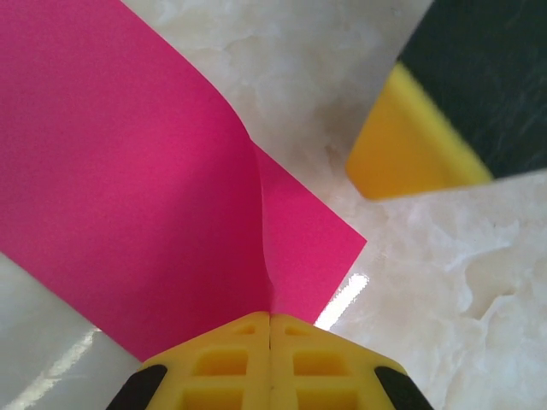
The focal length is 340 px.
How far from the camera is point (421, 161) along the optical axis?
0.082 metres

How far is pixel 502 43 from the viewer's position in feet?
0.212

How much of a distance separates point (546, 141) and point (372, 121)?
0.038 metres

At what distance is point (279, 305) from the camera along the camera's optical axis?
0.138 metres

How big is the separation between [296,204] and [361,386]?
95 mm

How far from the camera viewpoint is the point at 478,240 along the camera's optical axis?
0.568 feet

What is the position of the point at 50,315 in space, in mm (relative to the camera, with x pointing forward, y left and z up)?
(116, 76, -38)

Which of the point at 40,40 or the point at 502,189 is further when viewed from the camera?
the point at 502,189

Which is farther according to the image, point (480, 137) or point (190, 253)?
point (190, 253)

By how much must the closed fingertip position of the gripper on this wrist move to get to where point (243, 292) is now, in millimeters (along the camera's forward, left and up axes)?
(41, 11, 0)

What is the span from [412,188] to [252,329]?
55 mm

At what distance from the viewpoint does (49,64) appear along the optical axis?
0.421 feet

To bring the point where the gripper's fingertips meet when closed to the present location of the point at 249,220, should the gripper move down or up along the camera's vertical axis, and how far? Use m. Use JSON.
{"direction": "up", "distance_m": 0.029}

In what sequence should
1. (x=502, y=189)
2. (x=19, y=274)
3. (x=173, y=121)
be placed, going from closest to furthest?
(x=19, y=274)
(x=173, y=121)
(x=502, y=189)

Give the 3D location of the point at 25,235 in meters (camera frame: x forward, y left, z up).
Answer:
(0.117, 0.086, -0.010)

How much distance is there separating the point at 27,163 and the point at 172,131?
5.3 centimetres

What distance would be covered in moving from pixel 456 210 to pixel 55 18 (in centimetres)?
20.1

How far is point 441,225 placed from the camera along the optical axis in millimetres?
168

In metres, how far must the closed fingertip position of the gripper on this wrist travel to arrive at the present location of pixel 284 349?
0.025

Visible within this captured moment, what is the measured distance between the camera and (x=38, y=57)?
0.128 meters

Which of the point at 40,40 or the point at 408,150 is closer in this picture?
the point at 408,150

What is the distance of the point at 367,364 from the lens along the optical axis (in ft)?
0.209

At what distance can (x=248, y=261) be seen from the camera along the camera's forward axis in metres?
0.137

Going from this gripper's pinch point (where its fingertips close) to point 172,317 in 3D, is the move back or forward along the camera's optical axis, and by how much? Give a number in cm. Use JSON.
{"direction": "forward", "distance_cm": 3.2}

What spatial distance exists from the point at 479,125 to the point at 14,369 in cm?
15.2

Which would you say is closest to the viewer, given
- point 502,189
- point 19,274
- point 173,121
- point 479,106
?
point 479,106

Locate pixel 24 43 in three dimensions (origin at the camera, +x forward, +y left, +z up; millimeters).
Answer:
(127, 93, 63)
